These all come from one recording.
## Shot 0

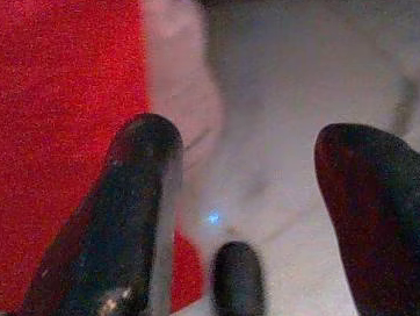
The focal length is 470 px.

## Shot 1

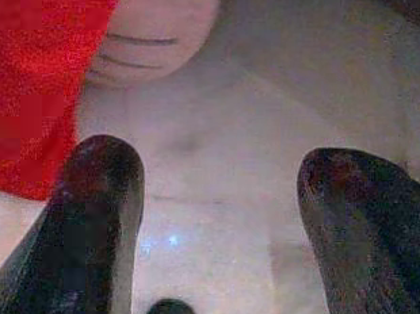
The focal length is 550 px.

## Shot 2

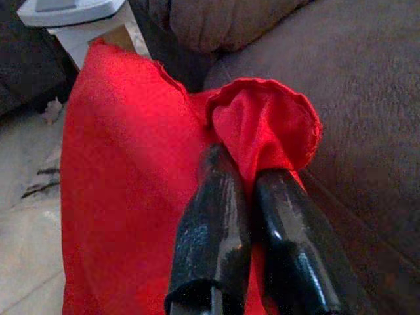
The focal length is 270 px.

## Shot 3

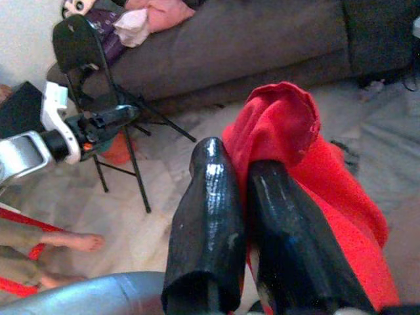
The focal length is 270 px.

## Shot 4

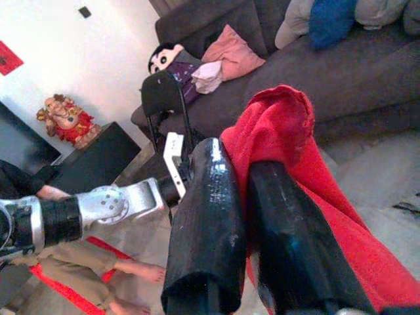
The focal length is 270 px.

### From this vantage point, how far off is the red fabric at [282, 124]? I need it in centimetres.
7.2 centimetres from the camera.

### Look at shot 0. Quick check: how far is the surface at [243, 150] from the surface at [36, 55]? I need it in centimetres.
My estimate is 43.1 centimetres.

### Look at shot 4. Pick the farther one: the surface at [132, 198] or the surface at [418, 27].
The surface at [418, 27] sits farther back.

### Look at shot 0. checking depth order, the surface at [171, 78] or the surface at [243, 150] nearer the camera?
The closer one is the surface at [171, 78].

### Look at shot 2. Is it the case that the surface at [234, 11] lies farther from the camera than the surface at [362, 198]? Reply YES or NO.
YES.

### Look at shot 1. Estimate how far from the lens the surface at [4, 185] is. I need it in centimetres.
Close to 61.9 centimetres.

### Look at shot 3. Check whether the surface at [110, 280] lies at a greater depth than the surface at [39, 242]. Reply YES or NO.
NO.

